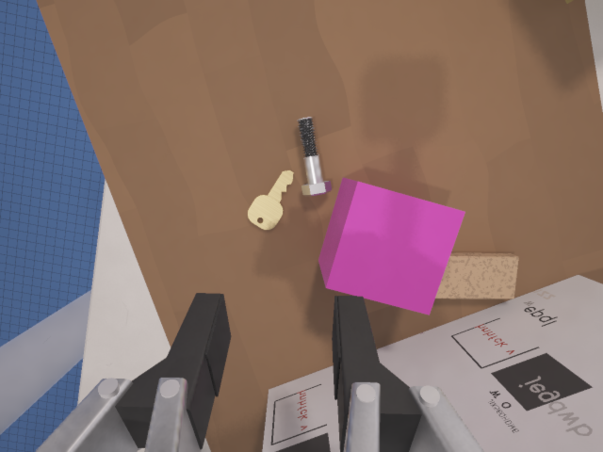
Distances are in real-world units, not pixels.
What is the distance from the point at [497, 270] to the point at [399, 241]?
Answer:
9.3 cm
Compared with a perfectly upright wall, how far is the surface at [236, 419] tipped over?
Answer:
90°
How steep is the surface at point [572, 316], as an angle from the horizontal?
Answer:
90°
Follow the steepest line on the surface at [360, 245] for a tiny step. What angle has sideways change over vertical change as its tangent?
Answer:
90°
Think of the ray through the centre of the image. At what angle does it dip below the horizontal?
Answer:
81°
